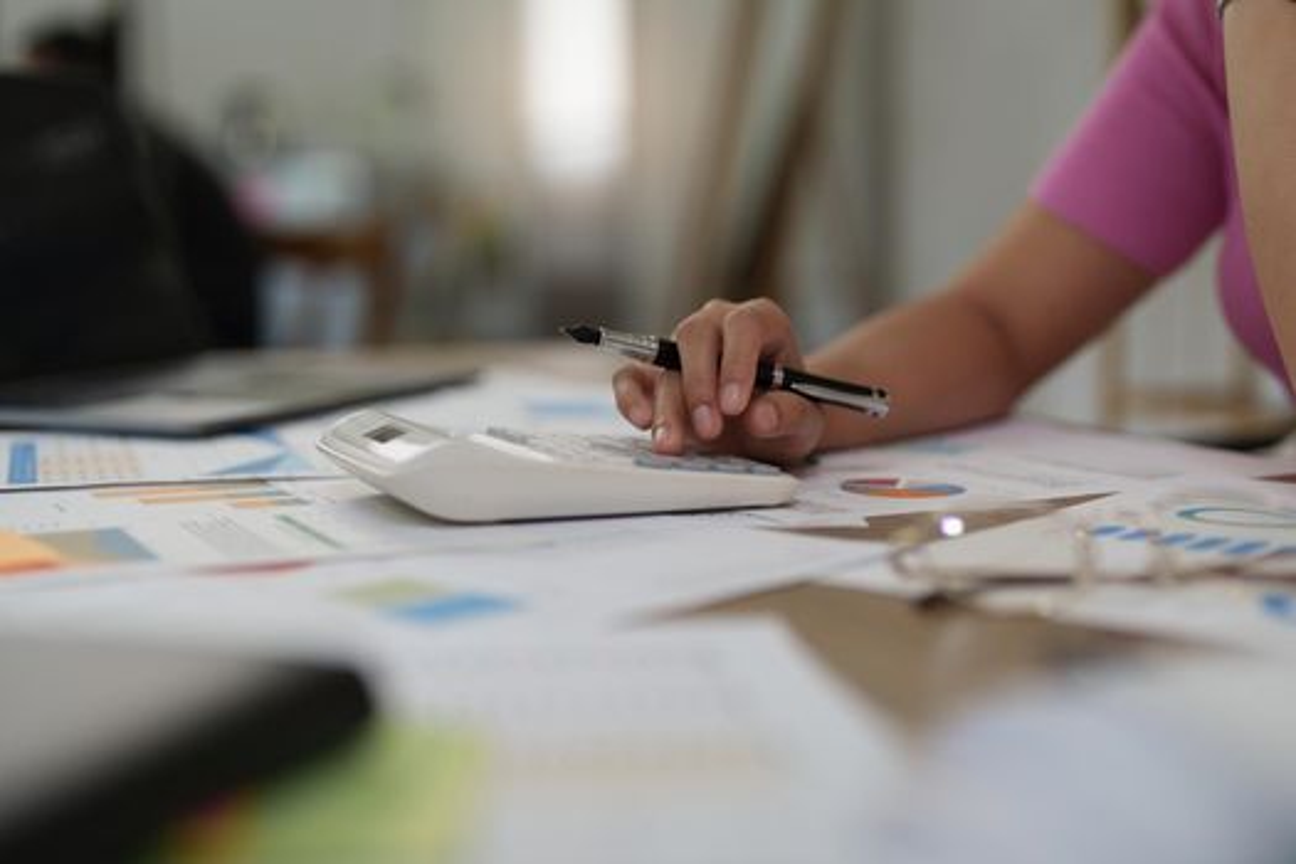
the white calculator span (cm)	17.1
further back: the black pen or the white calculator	black pen
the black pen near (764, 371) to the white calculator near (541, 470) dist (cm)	14.9
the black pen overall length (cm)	13.7
